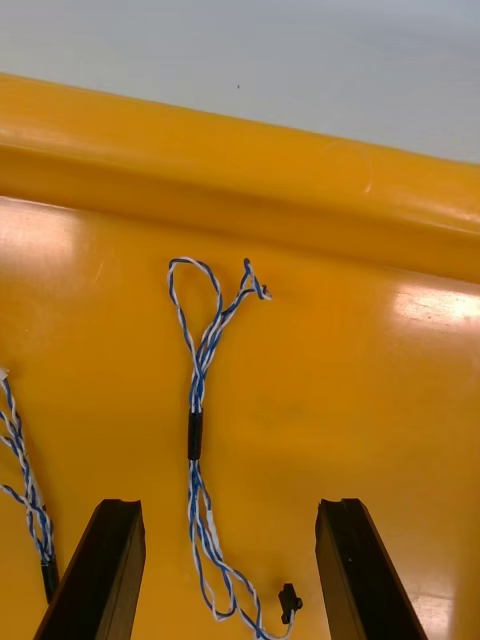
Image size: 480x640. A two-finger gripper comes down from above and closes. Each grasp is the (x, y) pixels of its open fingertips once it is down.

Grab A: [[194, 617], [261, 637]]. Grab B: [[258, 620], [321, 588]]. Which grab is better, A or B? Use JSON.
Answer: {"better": "B", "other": "misses"}

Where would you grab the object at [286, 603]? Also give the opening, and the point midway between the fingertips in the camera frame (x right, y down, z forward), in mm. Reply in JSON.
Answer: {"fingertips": [[252, 600], [321, 615]], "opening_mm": 30, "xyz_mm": [23, 121, 164]}

